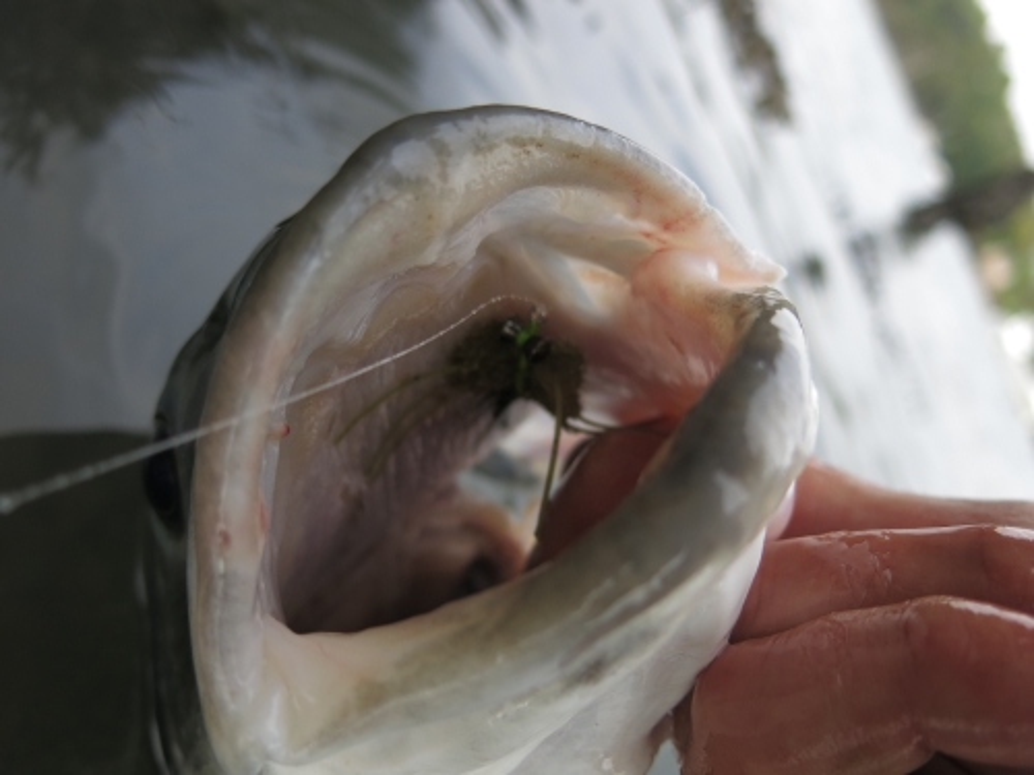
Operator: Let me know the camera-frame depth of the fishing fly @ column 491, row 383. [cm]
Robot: 21
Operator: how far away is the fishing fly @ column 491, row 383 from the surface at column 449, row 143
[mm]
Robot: 55
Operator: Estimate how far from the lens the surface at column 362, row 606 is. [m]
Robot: 0.20
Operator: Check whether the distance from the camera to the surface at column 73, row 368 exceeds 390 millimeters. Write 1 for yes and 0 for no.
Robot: 0
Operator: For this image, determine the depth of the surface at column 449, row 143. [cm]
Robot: 17
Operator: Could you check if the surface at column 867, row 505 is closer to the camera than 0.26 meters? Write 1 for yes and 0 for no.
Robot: 1
